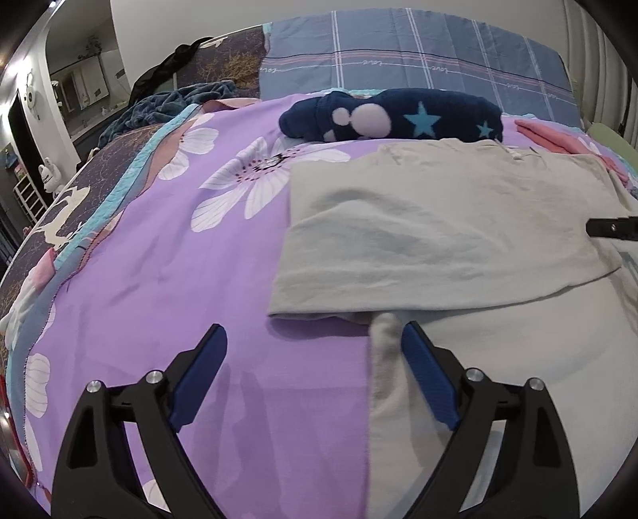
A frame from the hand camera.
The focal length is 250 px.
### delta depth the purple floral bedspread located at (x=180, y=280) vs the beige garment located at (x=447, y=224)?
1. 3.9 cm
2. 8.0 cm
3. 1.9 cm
1

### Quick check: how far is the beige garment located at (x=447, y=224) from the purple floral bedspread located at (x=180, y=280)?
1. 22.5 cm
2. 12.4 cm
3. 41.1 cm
1

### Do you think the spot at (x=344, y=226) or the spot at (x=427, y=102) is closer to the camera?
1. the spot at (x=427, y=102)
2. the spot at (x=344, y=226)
2

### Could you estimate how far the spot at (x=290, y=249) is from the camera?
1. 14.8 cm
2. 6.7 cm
1

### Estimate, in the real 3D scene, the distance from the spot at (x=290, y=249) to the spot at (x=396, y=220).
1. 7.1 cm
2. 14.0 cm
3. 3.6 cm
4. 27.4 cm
1

